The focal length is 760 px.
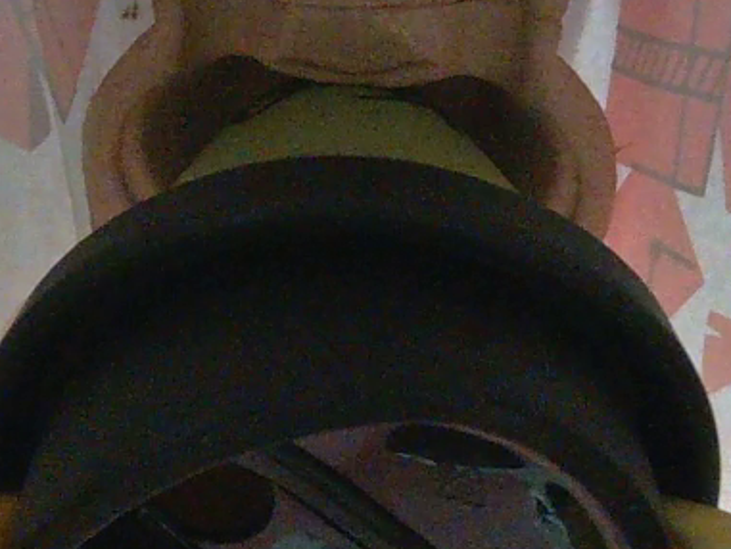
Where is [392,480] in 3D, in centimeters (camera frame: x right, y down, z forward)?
(0.3, 2.1, 7.6)

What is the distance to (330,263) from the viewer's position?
0.260 ft

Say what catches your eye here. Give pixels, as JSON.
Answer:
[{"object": "cup", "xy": [323, 135]}]

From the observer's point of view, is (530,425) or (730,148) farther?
(730,148)

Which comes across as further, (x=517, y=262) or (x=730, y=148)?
(x=730, y=148)

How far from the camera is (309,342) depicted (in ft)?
0.233

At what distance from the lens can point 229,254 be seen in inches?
3.14

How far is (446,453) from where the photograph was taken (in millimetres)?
74

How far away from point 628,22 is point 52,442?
151mm

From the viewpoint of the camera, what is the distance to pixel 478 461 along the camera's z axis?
0.245 feet

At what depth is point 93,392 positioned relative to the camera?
7.8cm

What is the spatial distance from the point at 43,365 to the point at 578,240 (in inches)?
2.42

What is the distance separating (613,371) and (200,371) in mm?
45

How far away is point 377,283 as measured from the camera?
0.077m

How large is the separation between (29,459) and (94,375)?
0.019 m

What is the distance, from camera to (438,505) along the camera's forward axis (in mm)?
78

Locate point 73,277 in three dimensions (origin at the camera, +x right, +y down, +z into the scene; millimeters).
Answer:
(-31, 0, 79)
